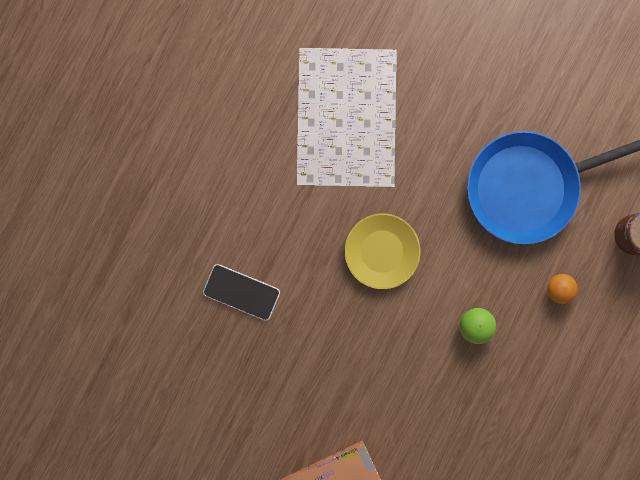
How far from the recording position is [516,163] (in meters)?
2.689

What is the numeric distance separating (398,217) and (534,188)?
0.301 m

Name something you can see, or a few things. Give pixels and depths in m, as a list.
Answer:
- plate [382, 251]: 2.682 m

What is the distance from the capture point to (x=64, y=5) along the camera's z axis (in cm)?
270.2

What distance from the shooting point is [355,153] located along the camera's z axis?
8.835ft

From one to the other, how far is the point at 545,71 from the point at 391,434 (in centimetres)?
84.9

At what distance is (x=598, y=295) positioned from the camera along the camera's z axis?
105.67 inches

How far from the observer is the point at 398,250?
8.799 feet

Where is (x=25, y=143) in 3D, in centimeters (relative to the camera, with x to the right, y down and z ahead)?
(-63.5, -20.8, 269.2)

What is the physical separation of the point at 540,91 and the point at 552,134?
0.317ft

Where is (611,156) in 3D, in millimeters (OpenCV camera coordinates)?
(615, -176, 2636)

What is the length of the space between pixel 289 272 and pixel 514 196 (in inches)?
20.10

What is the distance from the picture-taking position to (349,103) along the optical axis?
2.697m

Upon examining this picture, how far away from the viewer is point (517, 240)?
264.9 cm

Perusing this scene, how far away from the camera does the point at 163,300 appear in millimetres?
2681
